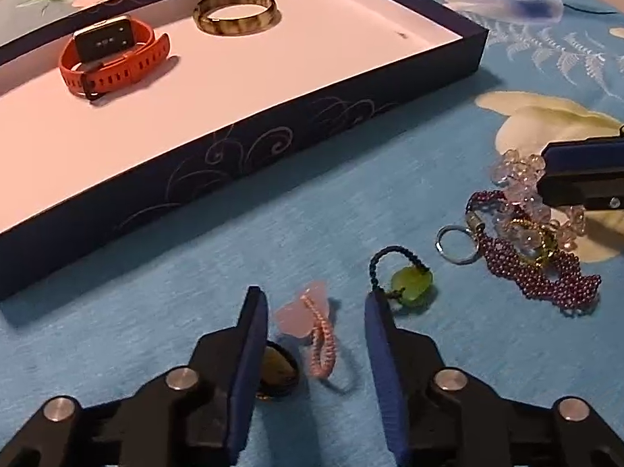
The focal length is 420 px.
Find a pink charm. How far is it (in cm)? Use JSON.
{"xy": [303, 317], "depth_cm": 13.9}
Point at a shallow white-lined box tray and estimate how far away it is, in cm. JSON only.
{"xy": [356, 44], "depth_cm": 26.4}
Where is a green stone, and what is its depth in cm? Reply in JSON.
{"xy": [412, 284], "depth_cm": 14.2}
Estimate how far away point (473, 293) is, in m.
0.147
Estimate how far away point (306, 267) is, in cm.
15.4
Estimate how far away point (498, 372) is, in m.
0.127
